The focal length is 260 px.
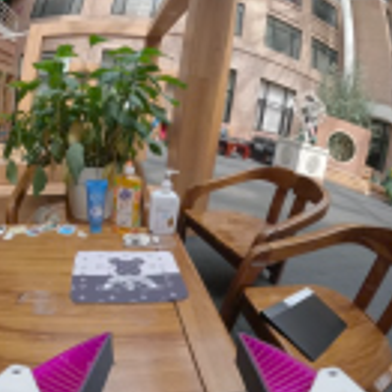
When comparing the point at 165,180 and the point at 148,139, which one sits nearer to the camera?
the point at 165,180

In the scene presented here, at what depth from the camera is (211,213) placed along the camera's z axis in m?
1.562

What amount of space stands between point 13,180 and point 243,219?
4.331ft

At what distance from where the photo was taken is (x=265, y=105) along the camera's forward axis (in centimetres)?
708.9

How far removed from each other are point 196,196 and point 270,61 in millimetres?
6827

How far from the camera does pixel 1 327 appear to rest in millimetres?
327

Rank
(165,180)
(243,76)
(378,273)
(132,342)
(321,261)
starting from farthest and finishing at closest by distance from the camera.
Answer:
(243,76) → (321,261) → (378,273) → (165,180) → (132,342)

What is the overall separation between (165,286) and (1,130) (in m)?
6.974

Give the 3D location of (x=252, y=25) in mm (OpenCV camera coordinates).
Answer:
(1679, -4914, 6049)

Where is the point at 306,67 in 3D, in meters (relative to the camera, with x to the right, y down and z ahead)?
(3.421, -4.099, 6.793)

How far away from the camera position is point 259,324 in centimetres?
73.8

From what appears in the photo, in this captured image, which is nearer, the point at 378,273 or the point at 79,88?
the point at 378,273

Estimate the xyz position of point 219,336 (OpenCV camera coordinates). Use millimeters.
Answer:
(48, 254, 430)

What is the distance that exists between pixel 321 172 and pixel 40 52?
6.433m

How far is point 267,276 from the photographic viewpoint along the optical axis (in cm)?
162.8

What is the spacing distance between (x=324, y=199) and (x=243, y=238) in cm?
47.6

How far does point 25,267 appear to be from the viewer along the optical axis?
1.678ft

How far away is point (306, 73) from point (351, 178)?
341.5cm

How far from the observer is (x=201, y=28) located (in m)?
1.618

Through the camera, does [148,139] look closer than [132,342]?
No

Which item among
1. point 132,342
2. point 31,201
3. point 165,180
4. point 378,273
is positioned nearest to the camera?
point 132,342

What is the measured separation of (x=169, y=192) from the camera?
78.6 centimetres

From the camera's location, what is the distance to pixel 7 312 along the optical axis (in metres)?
0.365
